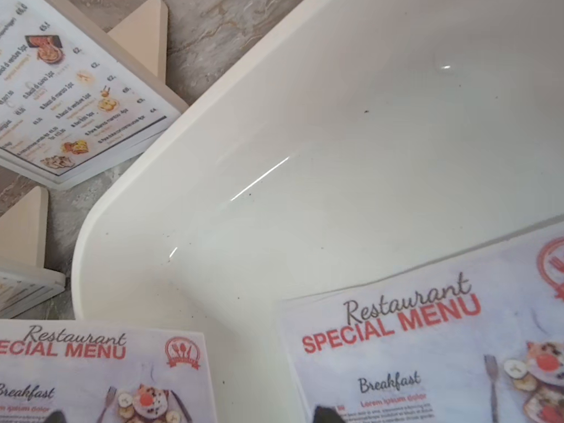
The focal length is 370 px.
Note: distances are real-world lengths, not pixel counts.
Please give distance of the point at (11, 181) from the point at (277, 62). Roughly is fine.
372 mm
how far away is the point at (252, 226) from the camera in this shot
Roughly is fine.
233 mm
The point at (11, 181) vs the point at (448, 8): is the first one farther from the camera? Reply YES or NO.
YES
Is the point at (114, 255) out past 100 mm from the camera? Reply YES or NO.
YES
